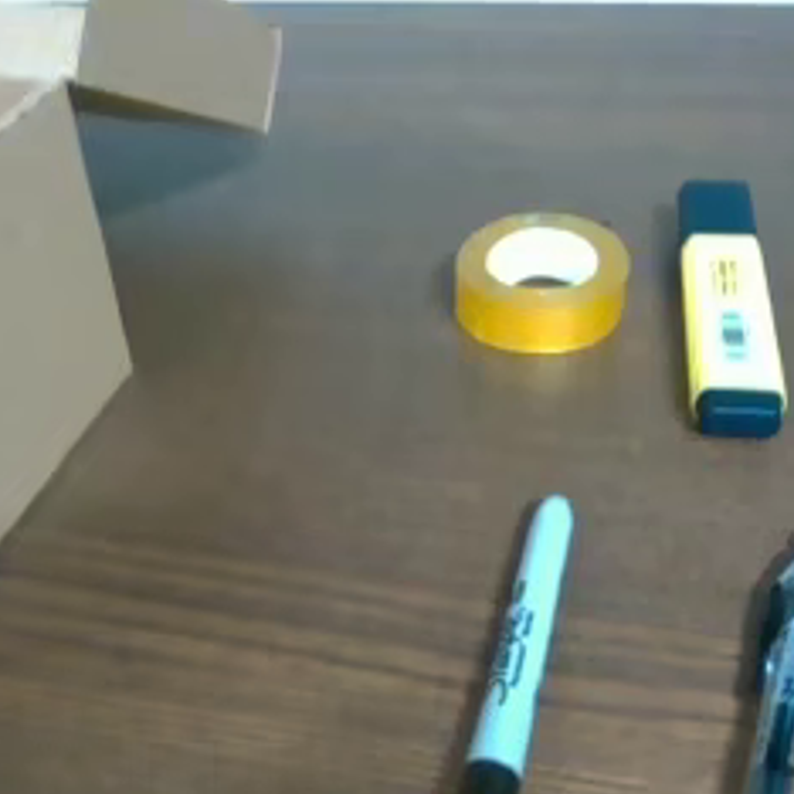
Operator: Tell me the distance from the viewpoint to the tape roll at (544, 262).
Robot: 36.4 centimeters.
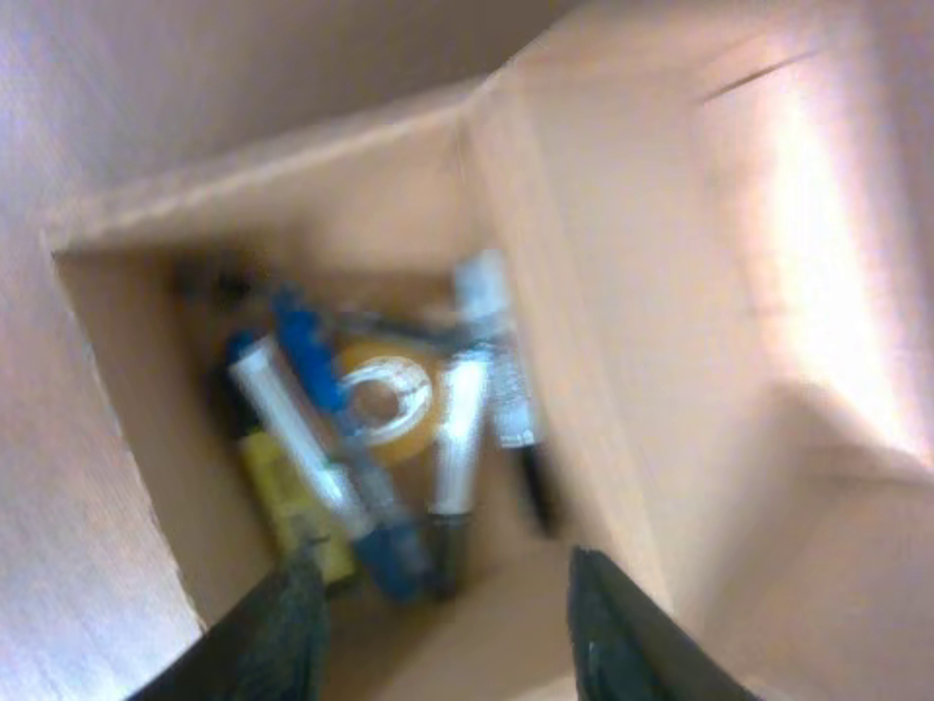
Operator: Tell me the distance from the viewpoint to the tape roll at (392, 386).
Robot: 28.6 centimeters.
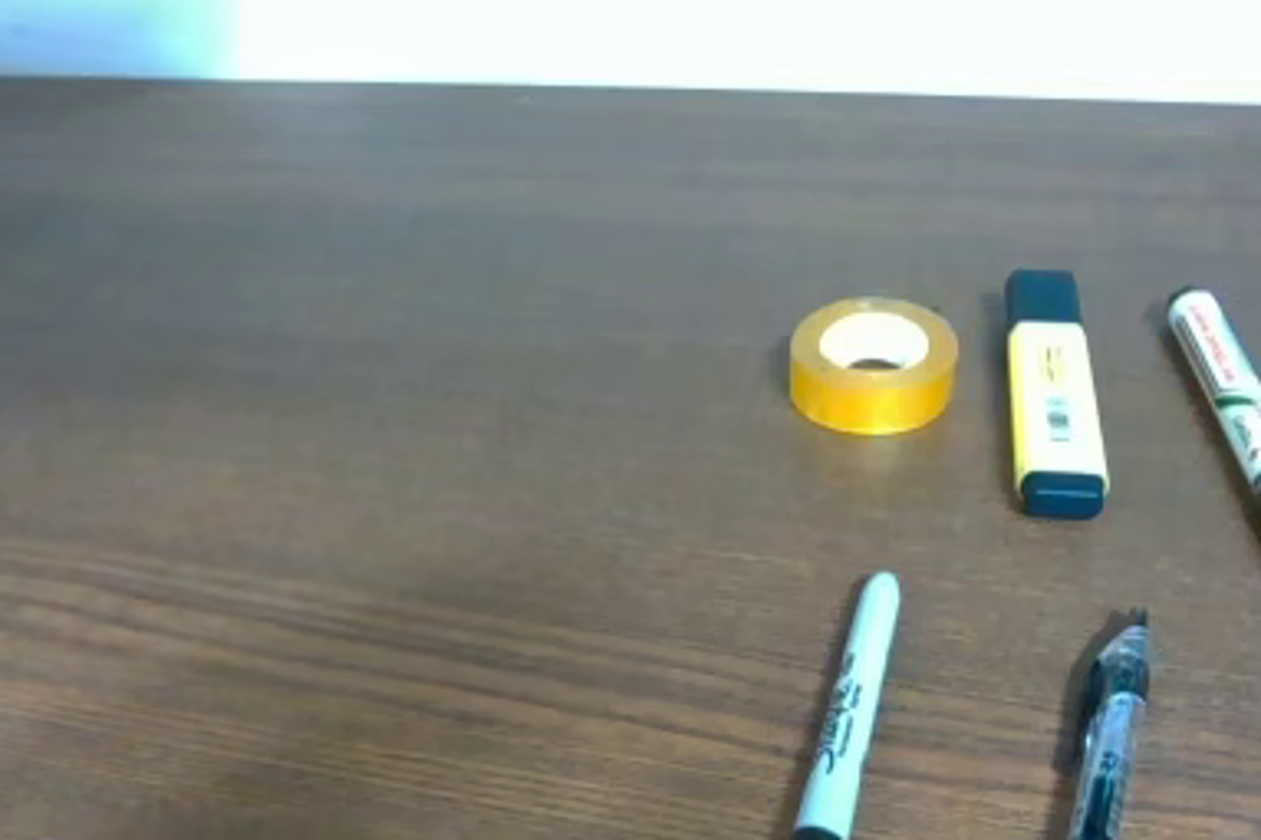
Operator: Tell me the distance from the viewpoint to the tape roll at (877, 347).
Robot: 36.0 centimeters.
